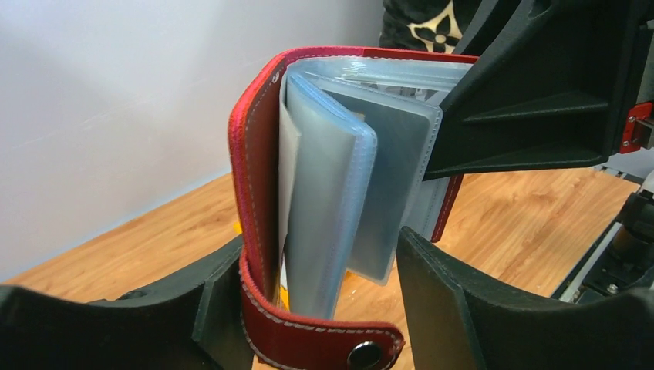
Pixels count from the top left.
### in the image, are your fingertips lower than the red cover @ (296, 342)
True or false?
False.

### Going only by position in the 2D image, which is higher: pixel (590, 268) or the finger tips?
The finger tips.

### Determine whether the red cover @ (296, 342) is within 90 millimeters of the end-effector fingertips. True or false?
True.

